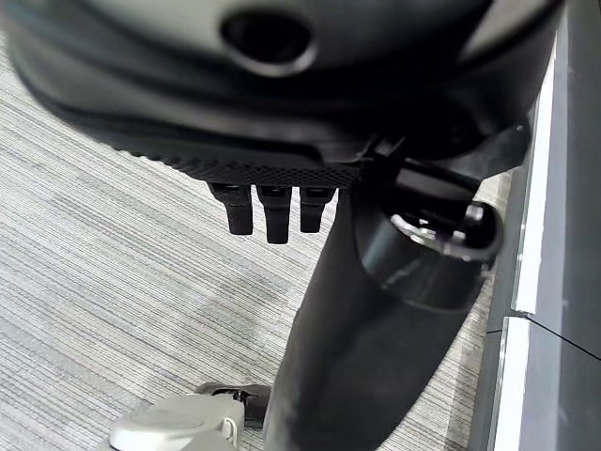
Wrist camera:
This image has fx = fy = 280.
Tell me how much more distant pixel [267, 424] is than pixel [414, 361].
Approx. 5.0 cm.
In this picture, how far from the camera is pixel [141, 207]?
Approx. 58.4 cm.
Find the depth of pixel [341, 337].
Approx. 6.4 cm.
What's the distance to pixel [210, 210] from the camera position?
Approx. 61.7 cm.
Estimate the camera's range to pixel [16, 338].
Approx. 46.3 cm.
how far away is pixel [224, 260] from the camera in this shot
Approx. 58.8 cm.
